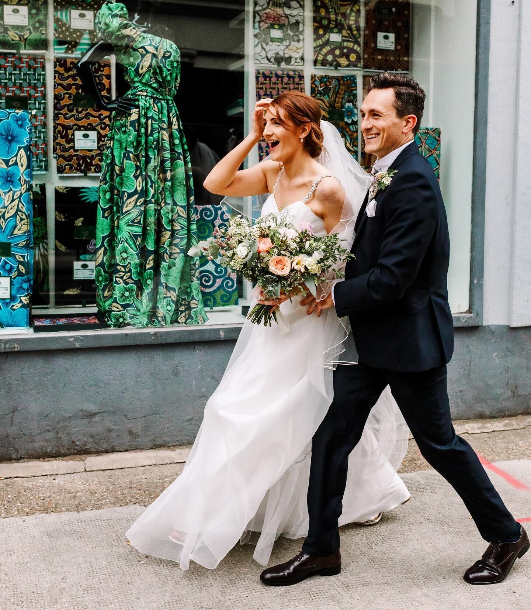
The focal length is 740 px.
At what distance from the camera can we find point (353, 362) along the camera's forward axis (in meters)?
3.20

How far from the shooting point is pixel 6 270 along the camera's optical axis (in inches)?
185

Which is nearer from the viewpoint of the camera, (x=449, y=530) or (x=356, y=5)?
(x=449, y=530)

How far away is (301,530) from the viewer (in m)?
3.53

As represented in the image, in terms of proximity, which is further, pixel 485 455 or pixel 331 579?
pixel 485 455

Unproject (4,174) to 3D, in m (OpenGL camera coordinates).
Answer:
(-1.61, 0.81, -4.61)

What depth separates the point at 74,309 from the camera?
4918mm

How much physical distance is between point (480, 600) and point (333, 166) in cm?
198

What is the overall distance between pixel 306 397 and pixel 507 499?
1.53 metres

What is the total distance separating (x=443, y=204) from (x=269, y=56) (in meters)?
2.75

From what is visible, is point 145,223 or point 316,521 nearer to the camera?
point 316,521

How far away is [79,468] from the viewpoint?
449 cm

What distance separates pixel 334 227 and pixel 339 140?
0.49 meters

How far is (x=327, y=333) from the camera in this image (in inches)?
130

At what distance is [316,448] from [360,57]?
131 inches

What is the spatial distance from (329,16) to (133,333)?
2.64 m

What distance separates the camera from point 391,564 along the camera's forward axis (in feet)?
11.0

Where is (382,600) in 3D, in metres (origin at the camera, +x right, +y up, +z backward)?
(0.48, -1.21, -3.06)

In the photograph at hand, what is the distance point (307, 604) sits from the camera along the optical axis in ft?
9.91

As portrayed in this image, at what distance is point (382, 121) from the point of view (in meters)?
2.97

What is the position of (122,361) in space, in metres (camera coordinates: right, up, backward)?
(-0.90, -0.36, -4.70)
